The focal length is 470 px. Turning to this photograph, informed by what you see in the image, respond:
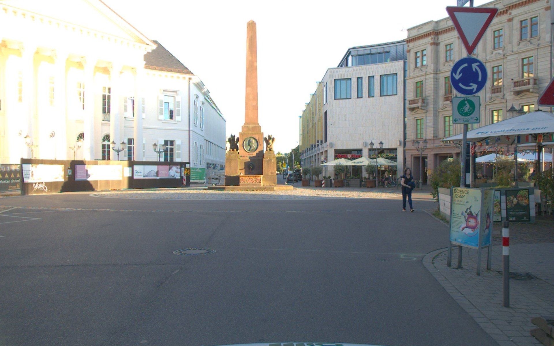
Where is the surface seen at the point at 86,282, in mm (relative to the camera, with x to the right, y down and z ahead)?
(-2629, 1450, 6286)

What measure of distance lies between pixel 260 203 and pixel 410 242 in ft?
36.6

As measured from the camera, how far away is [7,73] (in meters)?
42.8

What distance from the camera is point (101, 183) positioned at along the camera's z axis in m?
41.8

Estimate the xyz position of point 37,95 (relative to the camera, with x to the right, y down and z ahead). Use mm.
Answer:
(-23678, -6919, 45210)

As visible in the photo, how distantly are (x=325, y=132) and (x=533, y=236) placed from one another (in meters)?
53.3

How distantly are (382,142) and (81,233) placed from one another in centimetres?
4873

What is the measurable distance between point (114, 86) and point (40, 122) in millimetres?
7847

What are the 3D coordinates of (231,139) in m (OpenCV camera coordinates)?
(-3.57, -2.12, 33.48)

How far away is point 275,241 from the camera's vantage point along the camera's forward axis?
32.6ft

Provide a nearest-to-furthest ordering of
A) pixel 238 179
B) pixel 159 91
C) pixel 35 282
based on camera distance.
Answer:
1. pixel 35 282
2. pixel 238 179
3. pixel 159 91

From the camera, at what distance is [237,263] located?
7489 mm

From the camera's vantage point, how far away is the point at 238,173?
107 ft

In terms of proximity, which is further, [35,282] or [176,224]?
[176,224]

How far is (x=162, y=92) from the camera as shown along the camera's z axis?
5719 cm

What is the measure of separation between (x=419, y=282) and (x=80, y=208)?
15.9 metres

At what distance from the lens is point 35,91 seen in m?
45.0

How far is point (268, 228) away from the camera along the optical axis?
482 inches

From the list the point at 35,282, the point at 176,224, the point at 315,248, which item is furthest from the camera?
the point at 176,224

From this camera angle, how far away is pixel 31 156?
41.1 metres

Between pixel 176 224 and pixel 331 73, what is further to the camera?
pixel 331 73

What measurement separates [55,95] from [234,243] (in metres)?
44.3

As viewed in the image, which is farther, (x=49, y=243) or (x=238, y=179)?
(x=238, y=179)
